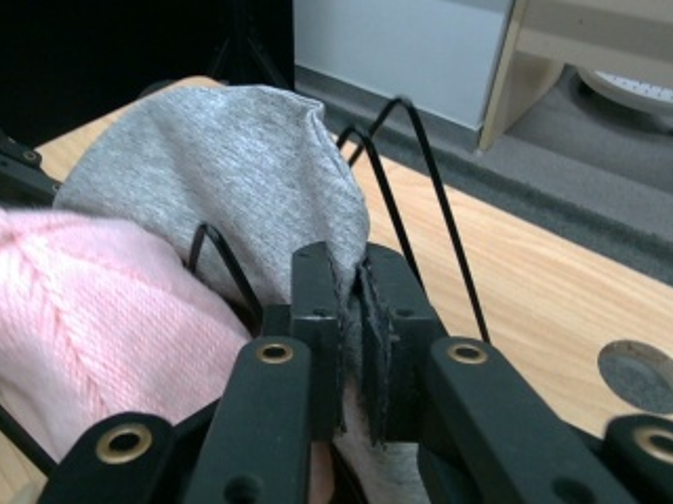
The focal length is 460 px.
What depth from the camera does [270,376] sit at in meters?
0.06

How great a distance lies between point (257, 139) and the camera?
0.11 meters

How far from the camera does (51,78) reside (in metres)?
1.24

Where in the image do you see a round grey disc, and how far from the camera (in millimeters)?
[644, 376], 294 millimeters

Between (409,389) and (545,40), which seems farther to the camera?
(545,40)

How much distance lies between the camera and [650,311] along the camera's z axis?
325mm

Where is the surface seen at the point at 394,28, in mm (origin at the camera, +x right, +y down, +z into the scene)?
(174, -683, 1404)

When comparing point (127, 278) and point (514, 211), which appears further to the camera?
point (514, 211)

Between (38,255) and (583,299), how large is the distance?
0.34m

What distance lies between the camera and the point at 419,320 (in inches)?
3.08

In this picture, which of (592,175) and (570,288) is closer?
(570,288)

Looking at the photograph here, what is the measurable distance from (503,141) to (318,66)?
0.71 meters

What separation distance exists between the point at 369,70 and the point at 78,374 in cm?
161.3

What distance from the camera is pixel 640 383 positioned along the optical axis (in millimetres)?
291

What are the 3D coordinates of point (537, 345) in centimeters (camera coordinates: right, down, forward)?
(13.0, 6.1, 30.6)

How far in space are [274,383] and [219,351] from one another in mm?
32

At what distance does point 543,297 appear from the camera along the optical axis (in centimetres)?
33.3

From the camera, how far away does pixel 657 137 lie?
4.907 feet
